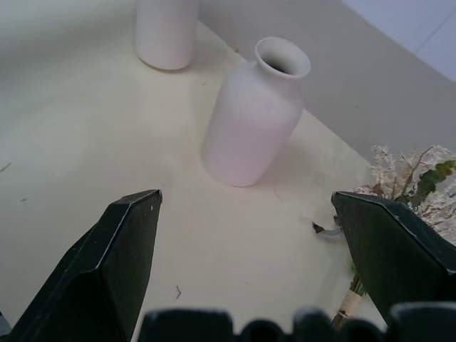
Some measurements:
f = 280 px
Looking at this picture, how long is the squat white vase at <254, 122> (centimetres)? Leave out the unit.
15.4
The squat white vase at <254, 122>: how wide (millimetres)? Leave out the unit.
74
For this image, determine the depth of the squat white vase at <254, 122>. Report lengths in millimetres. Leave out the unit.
238
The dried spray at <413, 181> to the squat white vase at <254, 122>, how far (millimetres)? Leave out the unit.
194
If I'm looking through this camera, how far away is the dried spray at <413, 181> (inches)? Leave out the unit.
11.7
